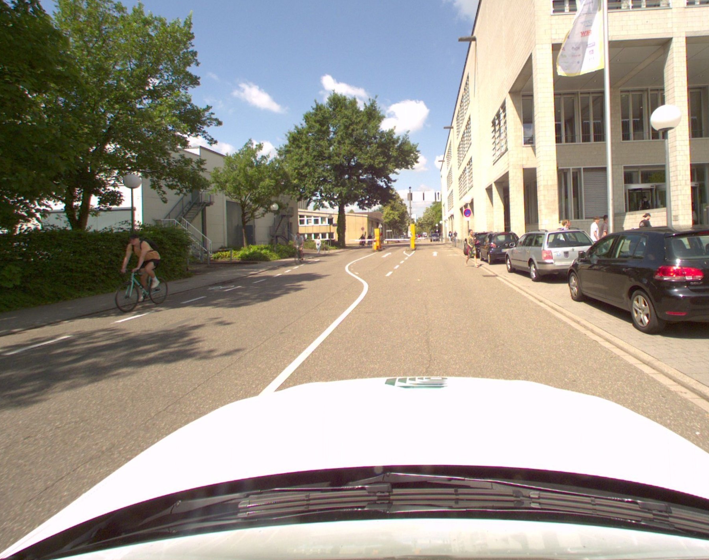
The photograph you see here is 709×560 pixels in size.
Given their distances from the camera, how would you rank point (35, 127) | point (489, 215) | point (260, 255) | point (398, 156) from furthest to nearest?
point (398, 156) → point (489, 215) → point (260, 255) → point (35, 127)

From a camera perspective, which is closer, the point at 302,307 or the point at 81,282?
the point at 302,307

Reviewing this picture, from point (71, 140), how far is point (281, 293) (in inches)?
242

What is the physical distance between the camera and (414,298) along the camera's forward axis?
8.98 meters

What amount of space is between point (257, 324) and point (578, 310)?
5840 millimetres

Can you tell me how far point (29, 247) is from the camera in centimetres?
1096

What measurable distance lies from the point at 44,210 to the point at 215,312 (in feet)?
17.2

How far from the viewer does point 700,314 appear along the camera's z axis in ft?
14.3

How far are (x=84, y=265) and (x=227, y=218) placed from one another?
24.0 meters

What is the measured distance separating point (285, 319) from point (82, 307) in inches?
237

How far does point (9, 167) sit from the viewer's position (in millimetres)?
9126

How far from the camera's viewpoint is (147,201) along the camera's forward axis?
25.6 metres

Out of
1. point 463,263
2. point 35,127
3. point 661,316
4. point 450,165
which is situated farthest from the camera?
point 450,165

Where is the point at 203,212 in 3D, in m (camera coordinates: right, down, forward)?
(-11.02, -5.09, 30.28)

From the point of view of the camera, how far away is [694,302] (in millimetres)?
4268

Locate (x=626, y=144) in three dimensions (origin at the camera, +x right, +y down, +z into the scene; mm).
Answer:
(14759, -7162, 18188)

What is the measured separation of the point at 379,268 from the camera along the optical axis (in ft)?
57.1

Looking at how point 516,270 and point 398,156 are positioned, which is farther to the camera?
point 398,156

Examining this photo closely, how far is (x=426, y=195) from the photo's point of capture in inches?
1394

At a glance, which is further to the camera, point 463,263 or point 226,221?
point 226,221

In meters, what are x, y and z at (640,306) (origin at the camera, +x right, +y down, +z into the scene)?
(4.14, 0.41, 5.09)

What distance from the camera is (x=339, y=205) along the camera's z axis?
4679 centimetres

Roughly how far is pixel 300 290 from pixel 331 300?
7.87 ft
